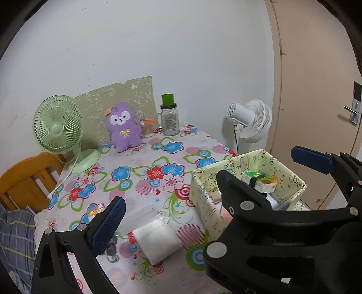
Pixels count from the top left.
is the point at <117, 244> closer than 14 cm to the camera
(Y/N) N.
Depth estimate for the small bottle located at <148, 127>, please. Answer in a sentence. In this image, the depth of the small bottle located at <148, 127> is roughly 63.2 cm.
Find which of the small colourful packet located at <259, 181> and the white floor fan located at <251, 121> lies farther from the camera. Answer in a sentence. For the small colourful packet located at <259, 181> versus the white floor fan located at <251, 121>, the deeper object is the white floor fan.
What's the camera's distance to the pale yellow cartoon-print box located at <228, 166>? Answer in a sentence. From the viewpoint of this photo, the pale yellow cartoon-print box located at <228, 166> is 29.1 cm away.
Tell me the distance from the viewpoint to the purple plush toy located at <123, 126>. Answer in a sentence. The purple plush toy located at <123, 126> appears at a camera distance of 54.1 cm.
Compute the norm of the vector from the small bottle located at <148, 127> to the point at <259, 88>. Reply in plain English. Straight-line distance, the small bottle located at <148, 127> to the point at <259, 88>: 95.7 cm.
